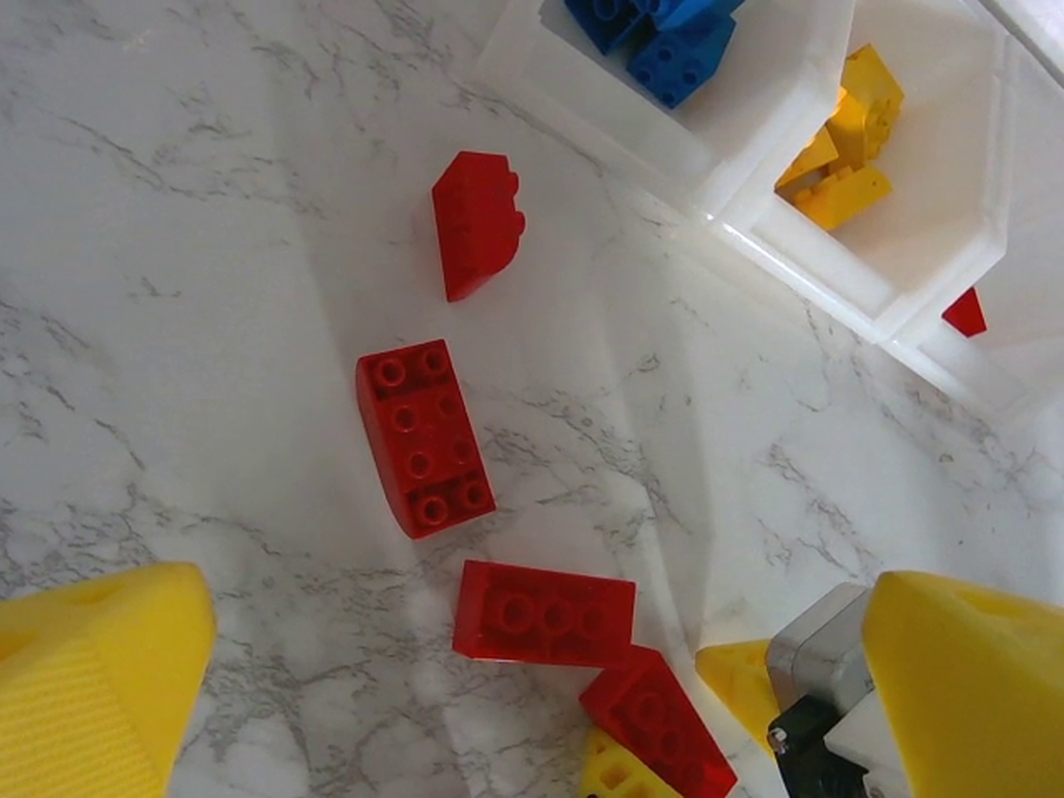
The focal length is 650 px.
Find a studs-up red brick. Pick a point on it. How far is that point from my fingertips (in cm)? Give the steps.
Where the fingertips would meet: at (536, 599), depth ≈ 9.5 cm
Studs-up red brick: at (429, 466), depth ≈ 21.7 cm
Ahead = object depth - fingertip depth = 21.7 - 9.5 = 12.2 cm
Right of the fingertips ≈ -3.4 cm
Down from the fingertips ≈ -0.6 cm
Total distance = √(ahead² + right² + down²) = √(12.2² + (-3.4)² + (-0.6)²) = 12.7 cm
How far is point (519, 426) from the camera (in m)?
0.262
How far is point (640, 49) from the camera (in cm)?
31.1
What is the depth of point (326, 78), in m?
0.248
